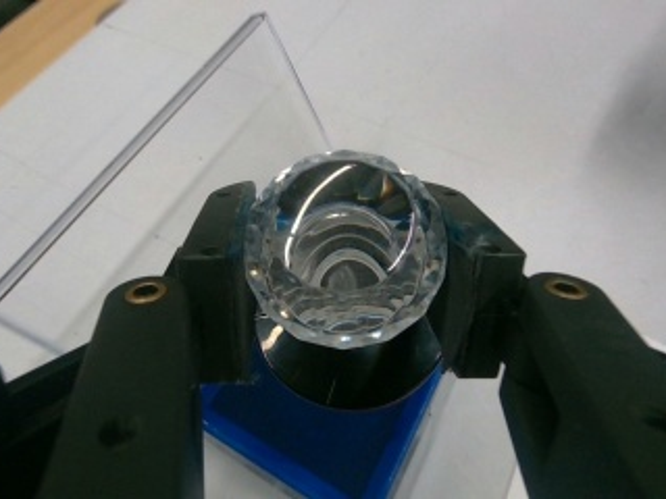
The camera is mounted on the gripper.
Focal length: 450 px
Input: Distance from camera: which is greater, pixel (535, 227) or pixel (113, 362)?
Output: pixel (535, 227)
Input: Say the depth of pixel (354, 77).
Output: ~28 centimetres
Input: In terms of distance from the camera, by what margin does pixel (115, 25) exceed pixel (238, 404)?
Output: ~14 centimetres
